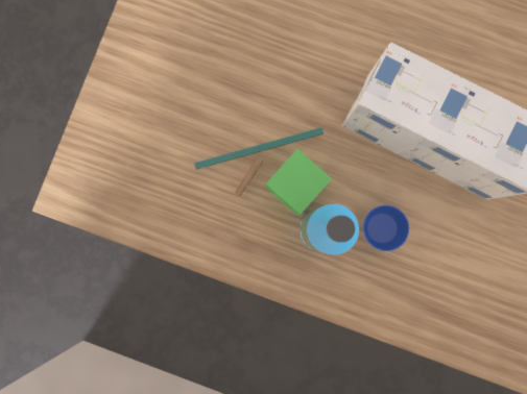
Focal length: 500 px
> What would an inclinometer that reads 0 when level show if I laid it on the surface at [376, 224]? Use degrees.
About 1 degree.
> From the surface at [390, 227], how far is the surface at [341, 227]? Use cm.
About 21.8 cm.
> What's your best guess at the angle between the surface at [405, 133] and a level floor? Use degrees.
About 89 degrees.
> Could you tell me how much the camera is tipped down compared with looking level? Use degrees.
About 86 degrees.
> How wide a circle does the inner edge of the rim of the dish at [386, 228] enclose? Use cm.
About 6.3 cm.
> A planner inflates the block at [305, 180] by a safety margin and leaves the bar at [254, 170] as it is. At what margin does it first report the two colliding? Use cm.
About 2.4 cm.
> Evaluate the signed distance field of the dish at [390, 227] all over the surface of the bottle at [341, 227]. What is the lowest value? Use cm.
About 2.8 cm.
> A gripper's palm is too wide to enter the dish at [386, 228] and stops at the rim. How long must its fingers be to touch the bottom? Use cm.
About 2.3 cm.
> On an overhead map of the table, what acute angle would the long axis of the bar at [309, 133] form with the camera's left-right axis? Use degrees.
About 16 degrees.
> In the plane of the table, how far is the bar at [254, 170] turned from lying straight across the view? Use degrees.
About 57 degrees.
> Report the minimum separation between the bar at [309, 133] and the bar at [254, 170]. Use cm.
About 0.9 cm.
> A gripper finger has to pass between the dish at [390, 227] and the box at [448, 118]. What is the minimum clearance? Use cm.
About 7.7 cm.
